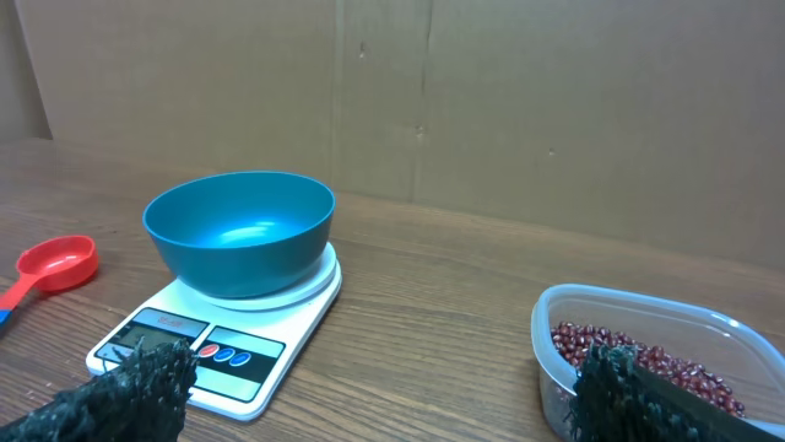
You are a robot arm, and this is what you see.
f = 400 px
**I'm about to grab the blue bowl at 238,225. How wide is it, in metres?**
Looks like 0.137 metres.

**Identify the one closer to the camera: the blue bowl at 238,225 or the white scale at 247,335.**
The white scale is nearer the lens.

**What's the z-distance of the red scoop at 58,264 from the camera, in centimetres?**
Close to 41.9 centimetres.

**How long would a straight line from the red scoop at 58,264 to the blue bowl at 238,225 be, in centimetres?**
Just about 19.0 centimetres.

